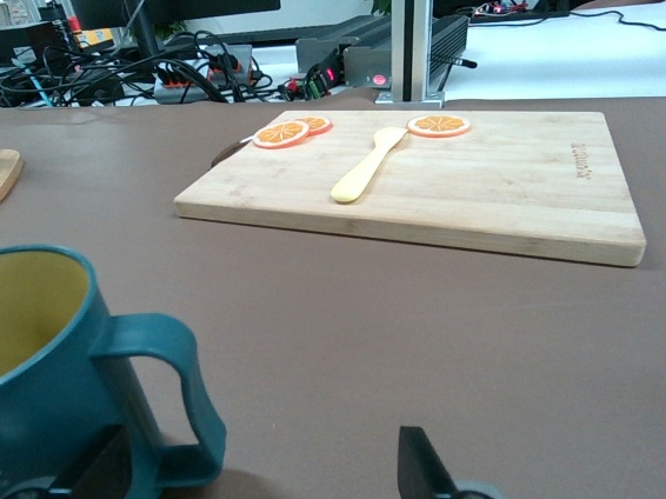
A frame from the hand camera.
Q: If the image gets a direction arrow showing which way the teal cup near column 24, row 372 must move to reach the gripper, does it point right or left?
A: Right
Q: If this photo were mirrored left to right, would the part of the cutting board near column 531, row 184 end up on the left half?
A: Yes
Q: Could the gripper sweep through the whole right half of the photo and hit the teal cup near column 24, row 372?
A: No
